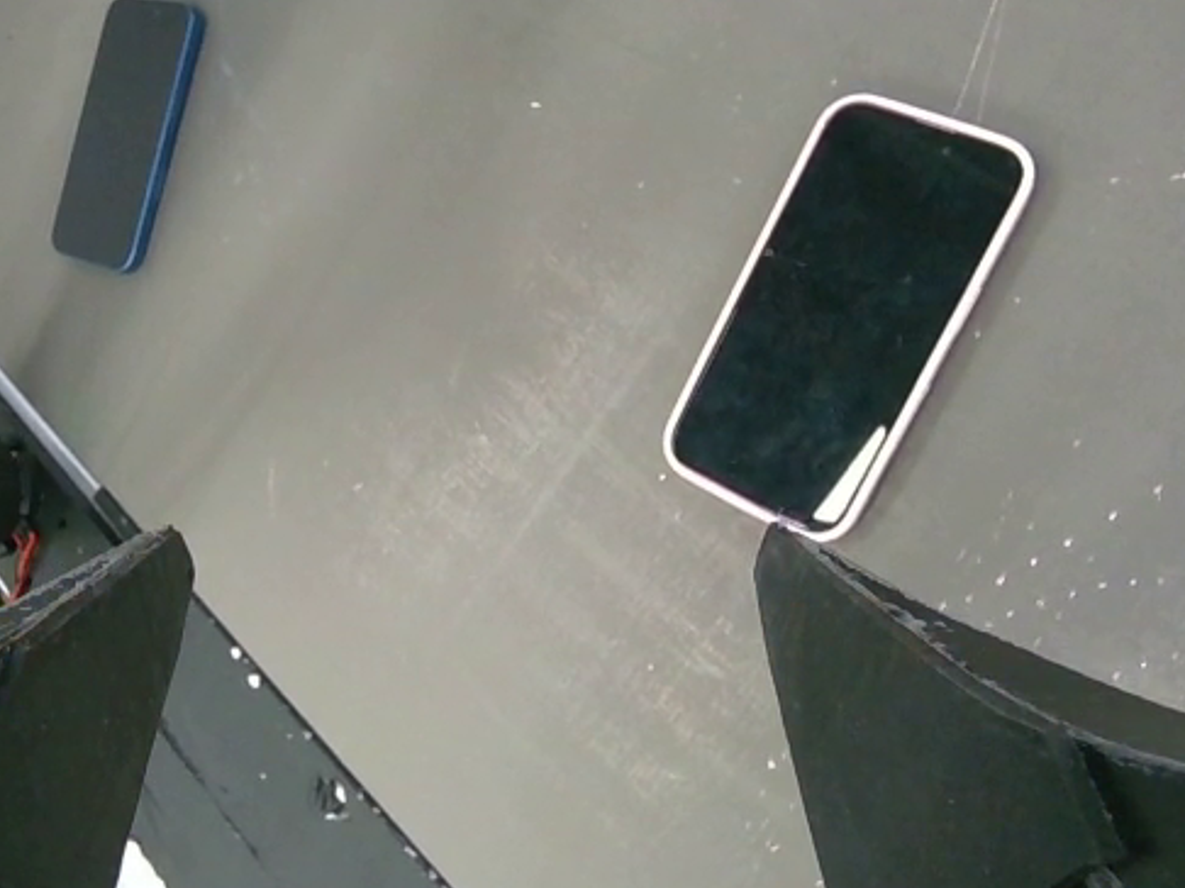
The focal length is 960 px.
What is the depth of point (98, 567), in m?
0.12
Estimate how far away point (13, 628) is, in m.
0.10
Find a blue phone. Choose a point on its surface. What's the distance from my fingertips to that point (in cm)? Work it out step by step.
Where the fingertips would meet: at (473, 550), depth ~ 14.9 cm
Blue phone: at (142, 71), depth ~ 51.4 cm
Forward = object depth - fingertip depth = 51.4 - 14.9 = 36.5 cm
Right of the fingertips ~ -18.8 cm
Down from the fingertips ~ -20.8 cm
Straight-line distance = sqrt(forward**2 + right**2 + down**2) = sqrt(36.5**2 + (-18.8)**2 + (-20.8)**2) = 46.0 cm
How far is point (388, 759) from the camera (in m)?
0.42
